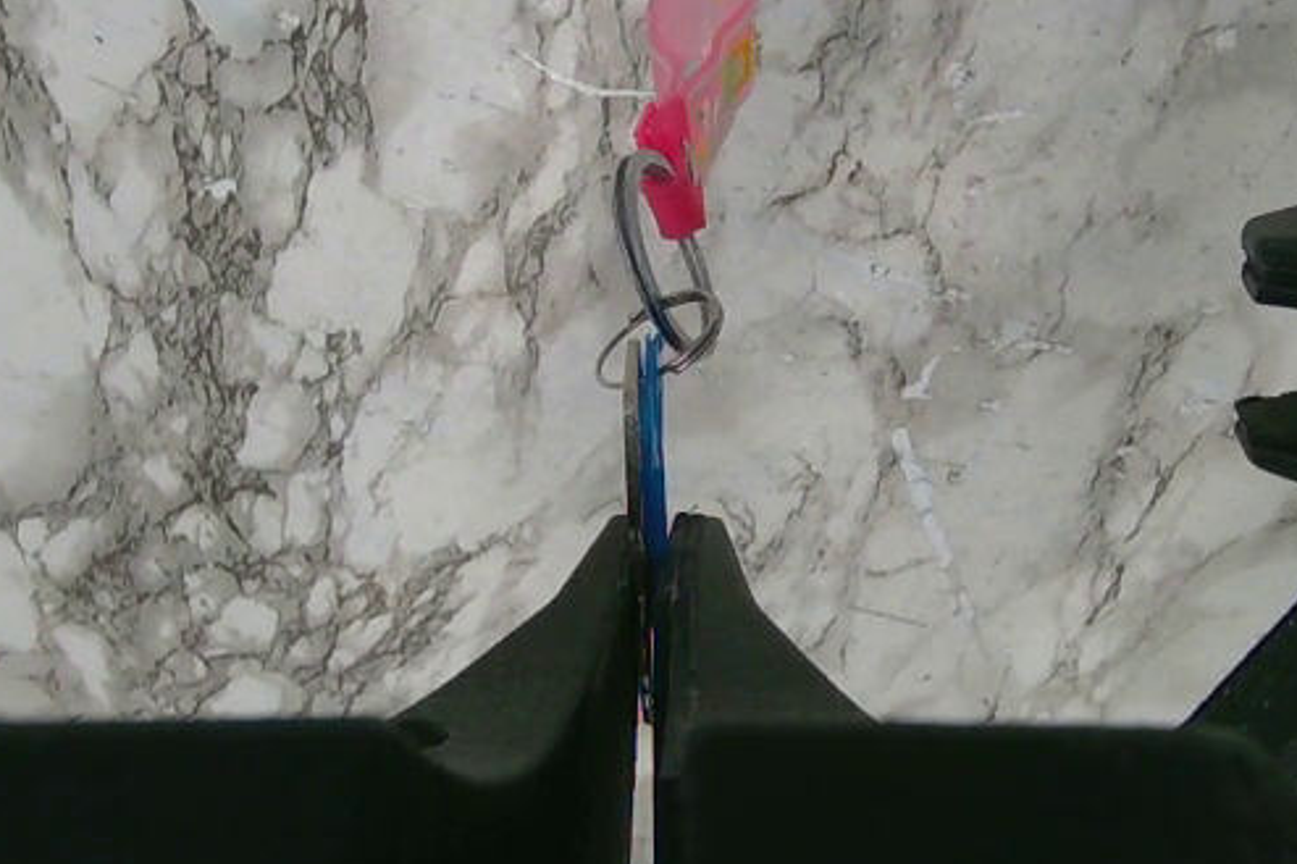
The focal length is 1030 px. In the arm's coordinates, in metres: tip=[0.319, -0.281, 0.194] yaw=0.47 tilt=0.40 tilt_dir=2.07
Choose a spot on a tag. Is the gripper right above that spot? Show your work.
Tag: at (704, 40)
Where the gripper would land: (688, 198)
Gap right in the image ≈ 0.005 m
Gap up in the image ≈ 0.046 m
Image right, in the arm's axes = (cos(yaw), sin(yaw)) = (cos(0.47), sin(0.47)) = (0.892, 0.453)
Image up, in the arm's axes = (-sin(yaw), cos(yaw)) = (-0.453, 0.892)
Move = gap right × image right + gap up × image up = 0.005 × (0.892, 0.453) + 0.046 × (-0.453, 0.892) = (-0.016, 0.043) m
New position = tip + move = (0.319, -0.281) + (-0.016, 0.043) = (0.303, -0.238) m
Length of the move = √((-0.016)² + 0.043²) = 0.046 m
Lined up (within 0.02 m)? 0.046 ≥ 0.02, so no
